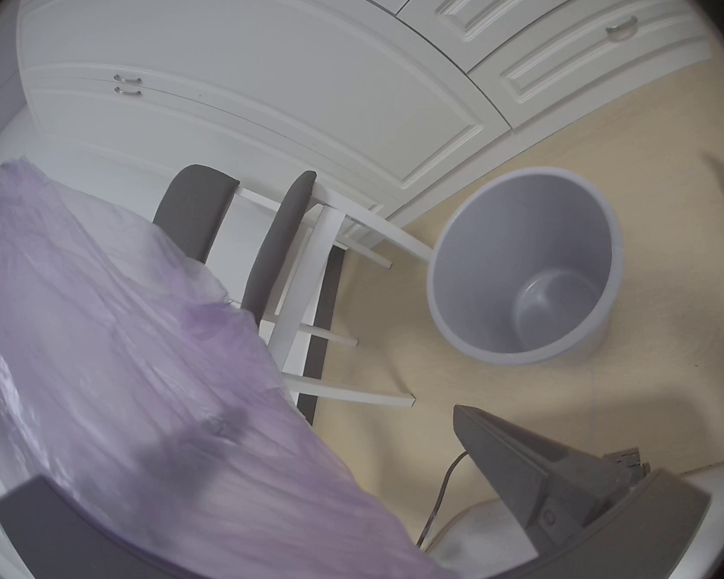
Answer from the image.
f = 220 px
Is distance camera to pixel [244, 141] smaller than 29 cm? no
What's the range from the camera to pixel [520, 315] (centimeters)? 38.2 cm
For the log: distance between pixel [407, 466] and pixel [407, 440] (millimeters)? 67 mm
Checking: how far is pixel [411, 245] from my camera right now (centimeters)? 43.3 cm
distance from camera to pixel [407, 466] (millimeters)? 457 mm
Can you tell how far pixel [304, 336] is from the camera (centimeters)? 103.9 cm
